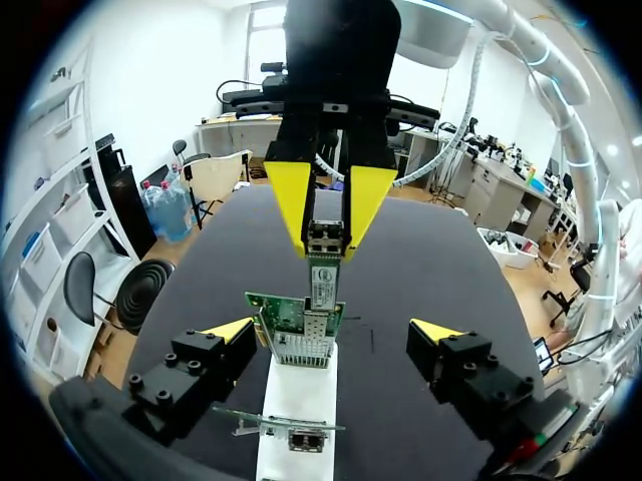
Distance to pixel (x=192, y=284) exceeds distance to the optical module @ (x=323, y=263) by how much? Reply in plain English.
The gap is 0.18 m.
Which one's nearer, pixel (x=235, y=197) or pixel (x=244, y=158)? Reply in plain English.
Should be pixel (x=235, y=197).
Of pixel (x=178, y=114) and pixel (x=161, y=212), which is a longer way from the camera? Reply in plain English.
Pixel (x=178, y=114) is further away.
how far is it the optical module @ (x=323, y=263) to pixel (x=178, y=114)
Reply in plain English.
About 2.70 m, straight-line.
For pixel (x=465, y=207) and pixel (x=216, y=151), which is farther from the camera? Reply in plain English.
pixel (x=216, y=151)
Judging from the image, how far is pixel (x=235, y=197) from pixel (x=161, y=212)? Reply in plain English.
About 1.29 m, straight-line.
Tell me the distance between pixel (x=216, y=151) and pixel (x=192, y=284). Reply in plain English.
About 2.97 m apart.
